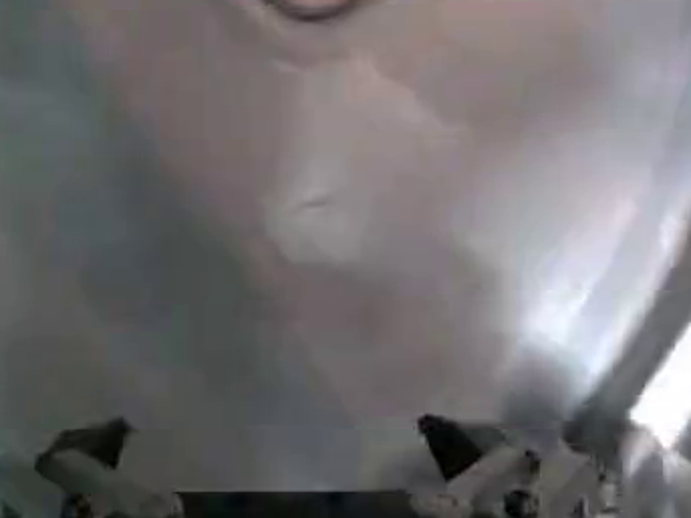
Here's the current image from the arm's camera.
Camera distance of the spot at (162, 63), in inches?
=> roughly 7.1 inches
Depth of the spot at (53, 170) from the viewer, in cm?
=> roughly 17.9 centimetres
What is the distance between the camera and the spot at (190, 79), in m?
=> roughly 0.186 metres
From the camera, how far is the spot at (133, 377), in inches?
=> roughly 7.8 inches
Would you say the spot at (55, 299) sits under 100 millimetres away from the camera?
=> no
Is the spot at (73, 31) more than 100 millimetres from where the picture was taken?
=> yes
